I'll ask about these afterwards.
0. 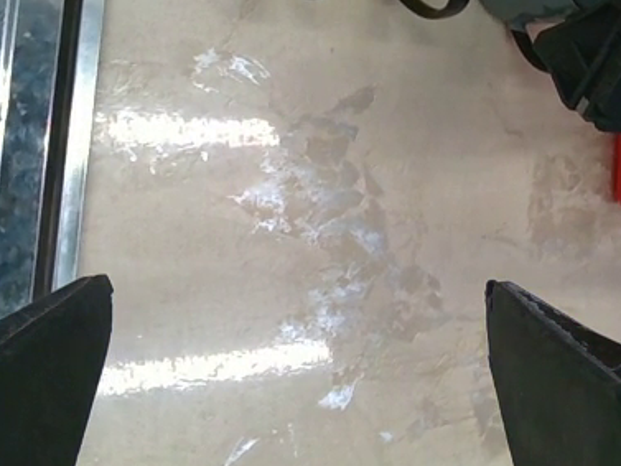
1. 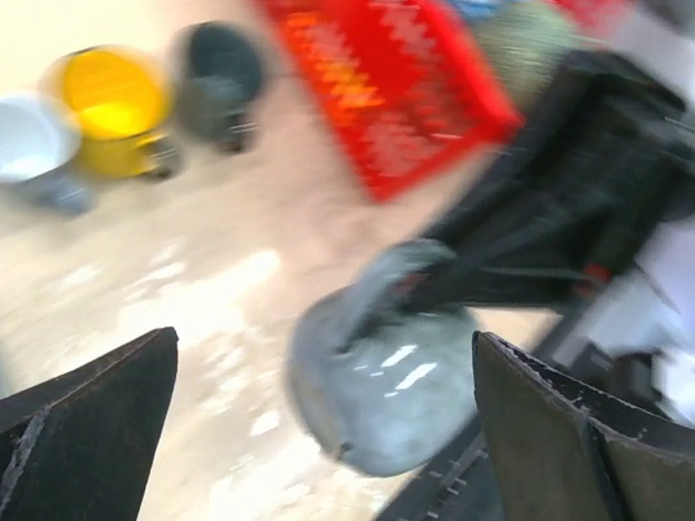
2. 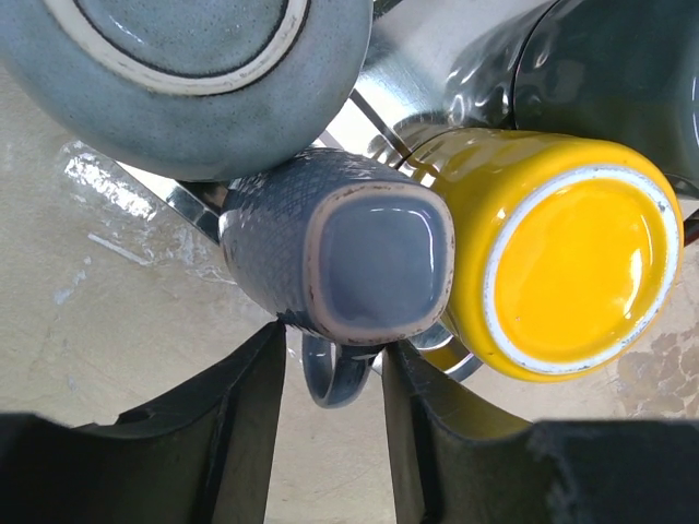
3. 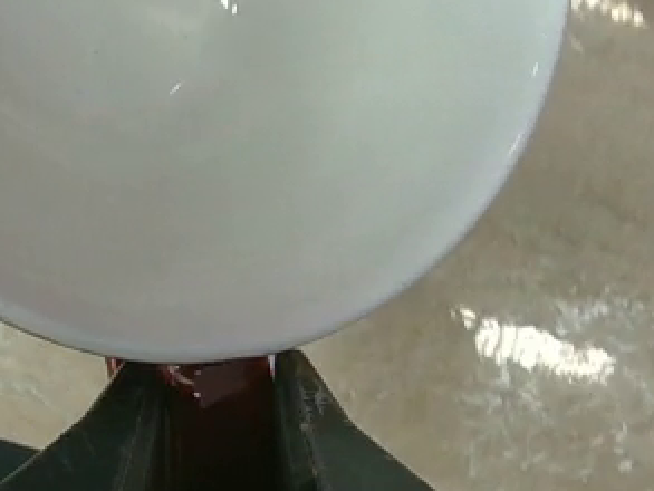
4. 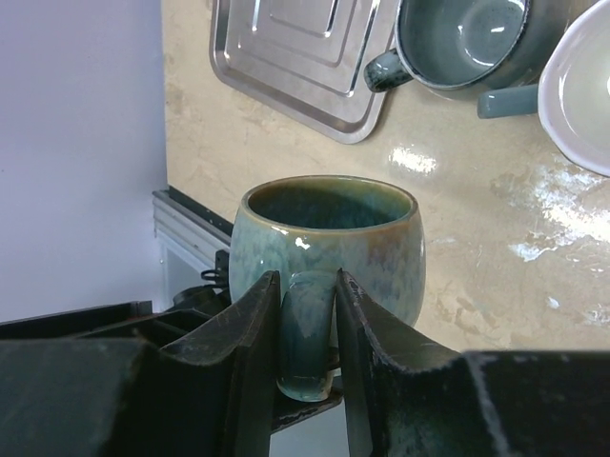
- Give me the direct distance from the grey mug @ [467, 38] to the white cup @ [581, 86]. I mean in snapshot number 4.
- 13.4 cm
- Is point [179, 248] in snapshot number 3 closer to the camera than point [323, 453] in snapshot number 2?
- yes
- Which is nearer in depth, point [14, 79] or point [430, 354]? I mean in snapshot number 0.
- point [14, 79]
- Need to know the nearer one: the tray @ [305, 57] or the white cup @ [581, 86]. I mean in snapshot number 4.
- the white cup
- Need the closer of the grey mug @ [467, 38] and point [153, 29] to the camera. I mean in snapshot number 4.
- the grey mug @ [467, 38]
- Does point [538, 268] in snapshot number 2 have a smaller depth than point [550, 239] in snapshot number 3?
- yes
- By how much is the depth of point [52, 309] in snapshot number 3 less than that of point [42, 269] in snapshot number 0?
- 20.7 cm
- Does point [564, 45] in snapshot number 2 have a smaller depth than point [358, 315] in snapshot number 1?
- yes
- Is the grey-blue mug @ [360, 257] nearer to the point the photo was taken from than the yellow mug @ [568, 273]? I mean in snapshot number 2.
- yes
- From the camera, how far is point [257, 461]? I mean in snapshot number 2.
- 10.2 cm
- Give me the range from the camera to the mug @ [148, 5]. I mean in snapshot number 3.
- 15.2 cm
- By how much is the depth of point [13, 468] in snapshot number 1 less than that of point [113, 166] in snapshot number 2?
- 9.7 cm
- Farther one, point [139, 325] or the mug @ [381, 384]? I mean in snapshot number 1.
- point [139, 325]
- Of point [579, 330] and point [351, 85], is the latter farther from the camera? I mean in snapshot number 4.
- yes
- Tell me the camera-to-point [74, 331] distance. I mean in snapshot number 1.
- 42.9 cm
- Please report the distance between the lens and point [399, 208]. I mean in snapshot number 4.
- 20.7 cm
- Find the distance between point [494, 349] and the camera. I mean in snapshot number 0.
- 14.0 cm
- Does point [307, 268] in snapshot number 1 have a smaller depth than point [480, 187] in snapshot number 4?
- no
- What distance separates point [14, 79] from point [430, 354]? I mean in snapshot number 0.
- 30.7 cm
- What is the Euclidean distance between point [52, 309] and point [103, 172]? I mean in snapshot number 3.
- 2.8 cm
